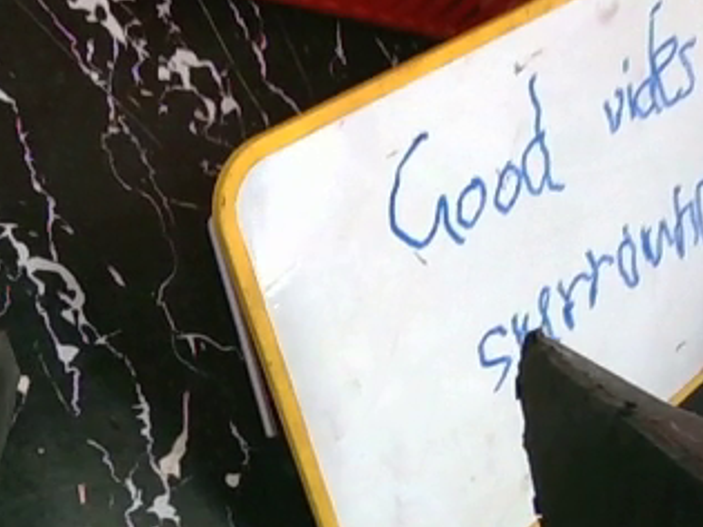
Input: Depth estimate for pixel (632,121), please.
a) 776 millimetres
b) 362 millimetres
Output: b
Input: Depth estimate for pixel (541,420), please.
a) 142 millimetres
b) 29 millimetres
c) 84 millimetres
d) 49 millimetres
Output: a
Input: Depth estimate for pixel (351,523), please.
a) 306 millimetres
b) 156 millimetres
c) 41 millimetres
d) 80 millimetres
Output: a
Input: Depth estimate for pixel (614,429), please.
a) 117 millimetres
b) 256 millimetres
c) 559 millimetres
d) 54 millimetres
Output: a
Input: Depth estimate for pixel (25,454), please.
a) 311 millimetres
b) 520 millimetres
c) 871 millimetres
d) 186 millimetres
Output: a
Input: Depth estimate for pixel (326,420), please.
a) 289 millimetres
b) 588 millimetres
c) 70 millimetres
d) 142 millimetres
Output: a
